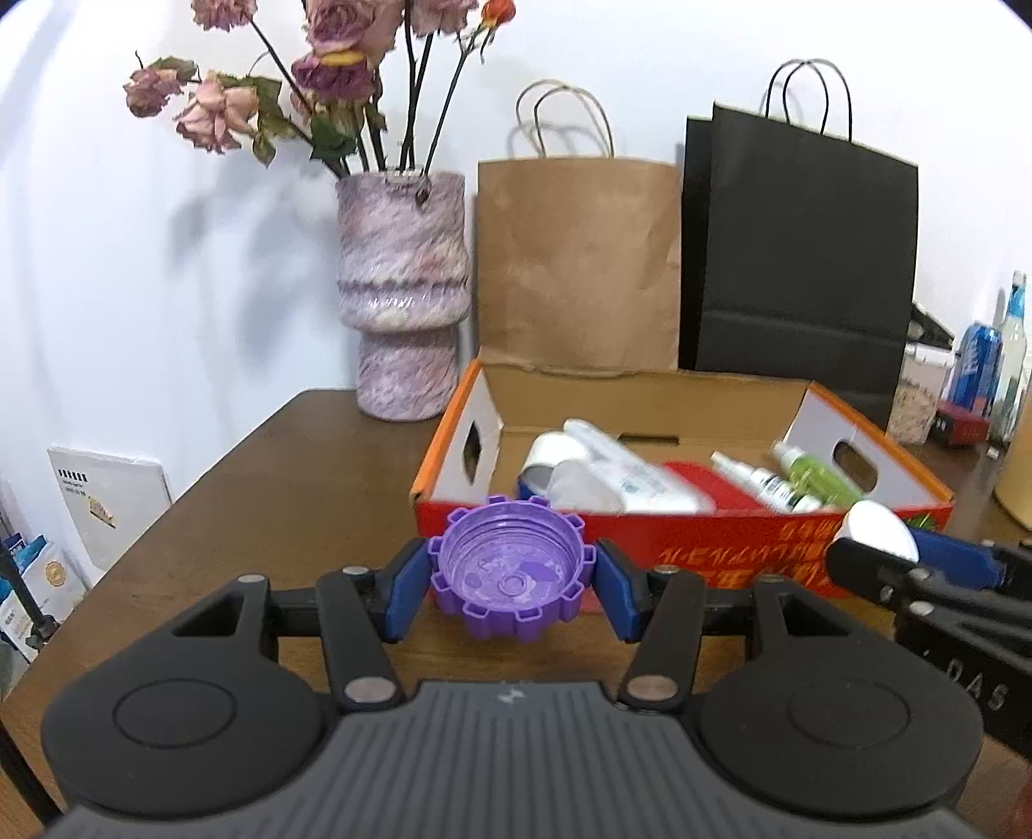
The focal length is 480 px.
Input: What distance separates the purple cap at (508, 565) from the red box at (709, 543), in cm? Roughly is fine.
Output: 12 cm.
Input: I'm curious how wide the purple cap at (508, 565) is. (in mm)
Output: 47 mm.
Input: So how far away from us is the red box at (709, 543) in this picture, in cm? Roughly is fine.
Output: 22 cm.
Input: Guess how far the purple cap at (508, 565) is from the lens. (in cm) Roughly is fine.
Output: 15 cm.
